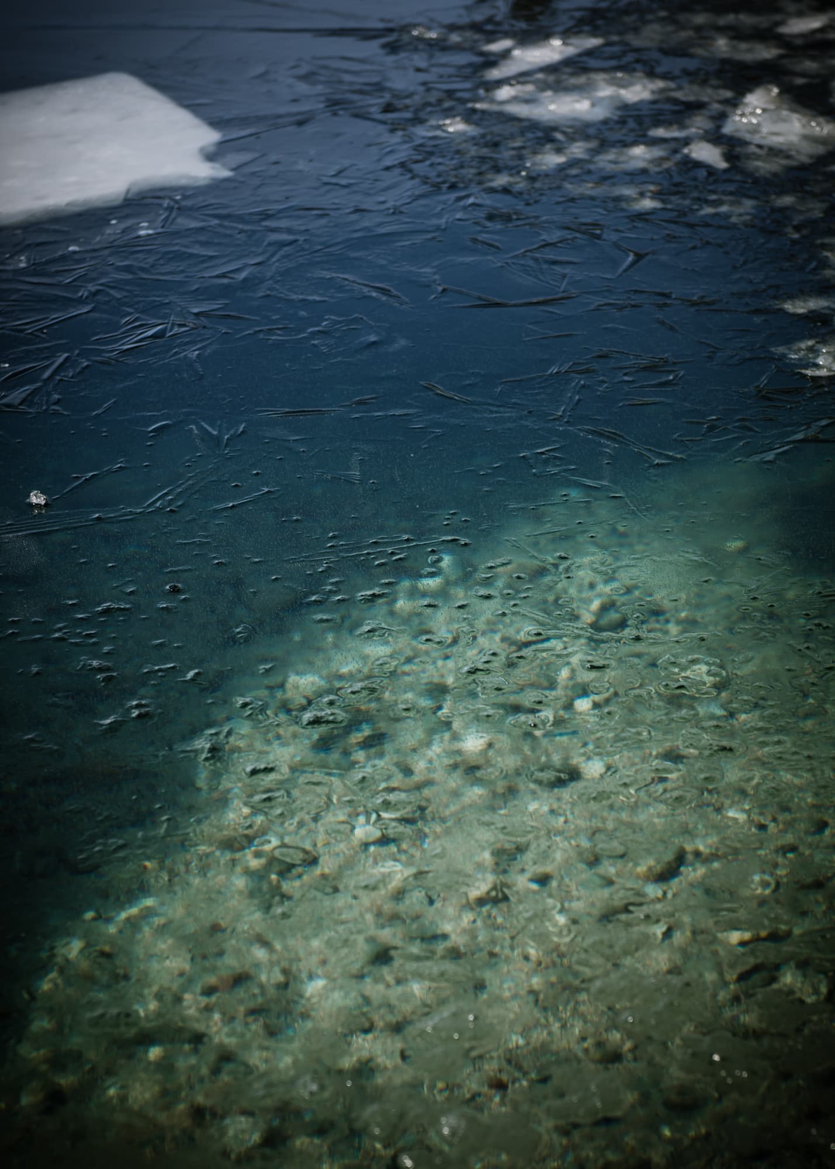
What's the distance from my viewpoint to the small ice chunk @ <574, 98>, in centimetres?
308.0 cm from the camera.
